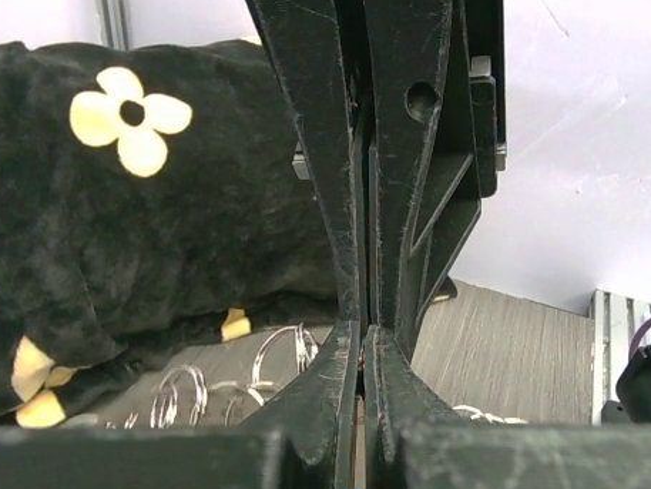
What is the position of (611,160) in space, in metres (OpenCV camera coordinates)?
(0.343, -0.101, 0.648)

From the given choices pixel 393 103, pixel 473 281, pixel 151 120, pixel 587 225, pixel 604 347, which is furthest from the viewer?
pixel 473 281

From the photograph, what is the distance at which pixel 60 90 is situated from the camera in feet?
1.569

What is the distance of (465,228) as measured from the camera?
0.191 meters

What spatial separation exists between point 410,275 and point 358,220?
0.023m

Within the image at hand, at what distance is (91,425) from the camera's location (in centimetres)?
50.9

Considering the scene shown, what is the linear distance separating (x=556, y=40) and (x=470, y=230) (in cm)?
51.6

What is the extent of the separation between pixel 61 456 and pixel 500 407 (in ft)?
1.882

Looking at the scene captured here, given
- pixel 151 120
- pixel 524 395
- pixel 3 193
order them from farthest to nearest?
pixel 524 395 → pixel 151 120 → pixel 3 193

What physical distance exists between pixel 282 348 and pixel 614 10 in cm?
50.3

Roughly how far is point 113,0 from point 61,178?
17.27 inches

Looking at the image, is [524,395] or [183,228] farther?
[524,395]

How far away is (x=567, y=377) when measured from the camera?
592mm

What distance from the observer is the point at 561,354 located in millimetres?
622

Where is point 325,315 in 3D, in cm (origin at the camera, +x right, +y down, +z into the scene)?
(0.1, 8.2, 63.9)

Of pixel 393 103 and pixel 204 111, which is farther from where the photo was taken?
pixel 204 111

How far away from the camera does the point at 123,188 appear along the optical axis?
0.483m

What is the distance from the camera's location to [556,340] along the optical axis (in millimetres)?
641

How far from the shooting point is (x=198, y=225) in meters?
0.522

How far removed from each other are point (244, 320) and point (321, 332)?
0.086 meters

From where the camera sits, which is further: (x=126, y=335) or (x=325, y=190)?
(x=126, y=335)

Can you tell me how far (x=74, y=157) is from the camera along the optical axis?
1.538 feet

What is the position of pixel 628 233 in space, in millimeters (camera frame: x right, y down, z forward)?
(385, -15, 682)
